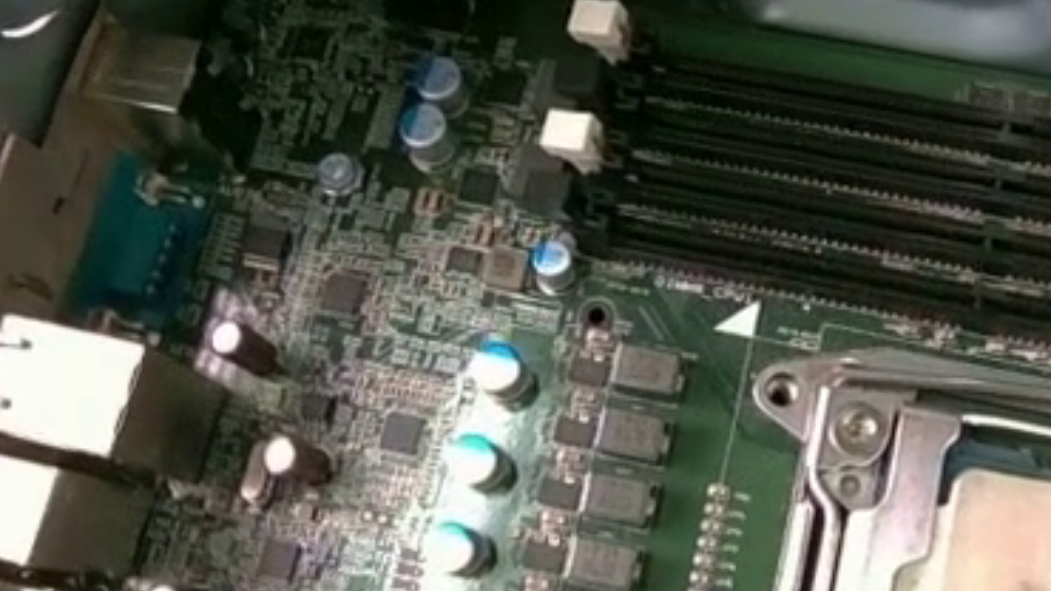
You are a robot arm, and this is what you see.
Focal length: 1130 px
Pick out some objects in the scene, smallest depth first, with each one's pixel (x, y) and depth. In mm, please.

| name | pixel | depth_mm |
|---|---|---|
| cylindrical capacitor | [450, 546] | 172 |
| cylindrical capacitor | [293, 458] | 173 |
| cylindrical capacitor | [475, 461] | 175 |
| cylindrical capacitor | [498, 367] | 177 |
| cylindrical capacitor | [234, 342] | 178 |
| cylindrical capacitor | [555, 262] | 181 |
| cylindrical capacitor | [424, 132] | 187 |
| cylindrical capacitor | [438, 80] | 190 |
| cylindrical capacitor | [339, 174] | 193 |

